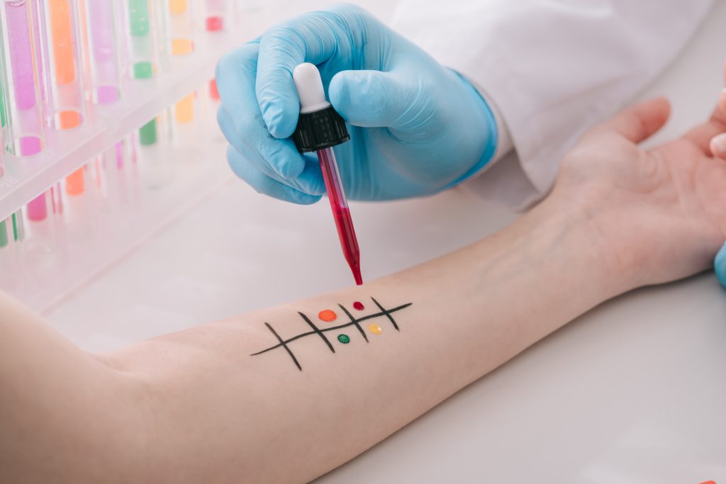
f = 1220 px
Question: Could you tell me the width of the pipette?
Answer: 2.0 centimeters.

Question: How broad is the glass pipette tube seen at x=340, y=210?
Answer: 0.7 centimeters.

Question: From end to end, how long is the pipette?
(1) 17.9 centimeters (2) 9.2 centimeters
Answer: 2

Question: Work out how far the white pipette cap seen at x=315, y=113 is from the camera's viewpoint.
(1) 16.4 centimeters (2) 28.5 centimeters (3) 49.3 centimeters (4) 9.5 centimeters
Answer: 3

